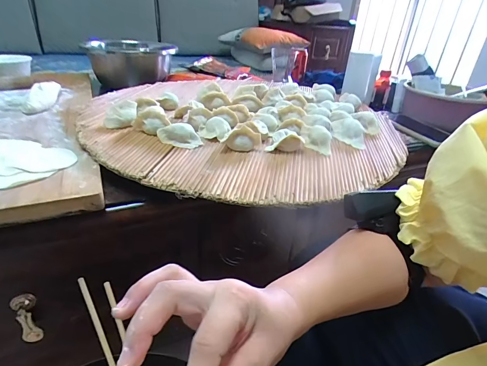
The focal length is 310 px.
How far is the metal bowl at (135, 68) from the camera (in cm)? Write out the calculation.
Endpoints: (80, 47), (177, 47)
Physical size ≈ 29.1 cm
Size in the image = 177 − 80 = 97 px
Depth = focal length × physical size / size in the image = 310 × 29.1 / 97 = 93.0 cm
